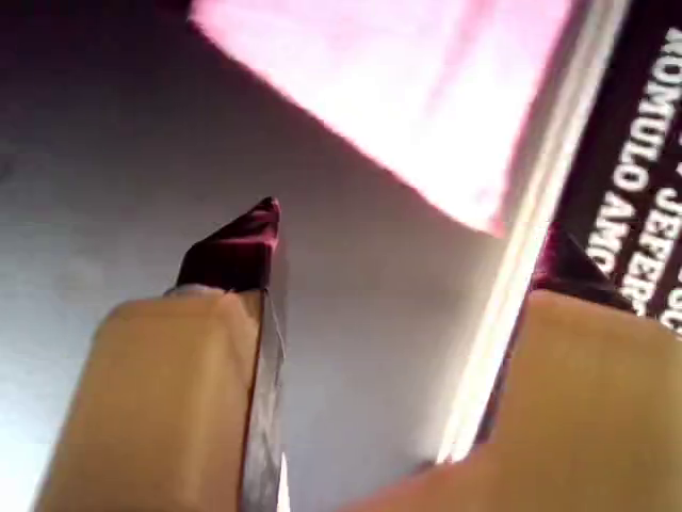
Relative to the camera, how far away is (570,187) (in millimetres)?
575

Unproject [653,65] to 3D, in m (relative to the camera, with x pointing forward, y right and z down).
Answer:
(0.522, 0.293, -0.202)

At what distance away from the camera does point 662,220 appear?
53.3cm

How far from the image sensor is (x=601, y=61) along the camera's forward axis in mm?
543

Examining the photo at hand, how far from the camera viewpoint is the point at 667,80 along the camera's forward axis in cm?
51.7

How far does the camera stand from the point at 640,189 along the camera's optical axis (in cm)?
54.0

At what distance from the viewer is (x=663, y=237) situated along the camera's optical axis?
0.534 meters

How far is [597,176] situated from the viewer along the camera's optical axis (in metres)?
0.560

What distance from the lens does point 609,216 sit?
55.8 cm

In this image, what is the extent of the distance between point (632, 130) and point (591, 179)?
2.31 inches

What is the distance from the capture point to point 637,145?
21.15 inches

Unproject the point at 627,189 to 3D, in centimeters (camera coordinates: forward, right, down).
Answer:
(54.7, 27.9, -8.7)

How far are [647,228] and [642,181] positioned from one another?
0.046 metres

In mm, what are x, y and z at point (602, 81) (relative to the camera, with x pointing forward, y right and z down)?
(547, 255, -194)
